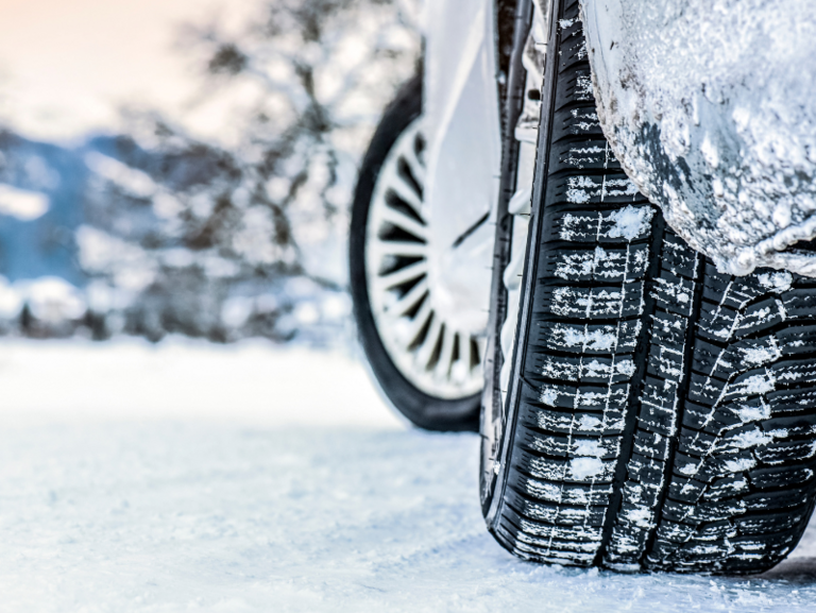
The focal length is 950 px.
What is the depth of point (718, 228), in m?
0.838
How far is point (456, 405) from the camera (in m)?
1.592
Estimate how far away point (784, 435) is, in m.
0.925
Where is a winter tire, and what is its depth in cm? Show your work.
Location: (404, 287)
Opposite edges: (388, 108), (429, 427)
Apparent size = √((429 − 388)² + (427 − 108)²) = 322 px
True size ≈ 56.0 cm
Depth = focal length × true size ÷ apparent size = 950 × 56.0 ÷ 322 = 165.2 cm
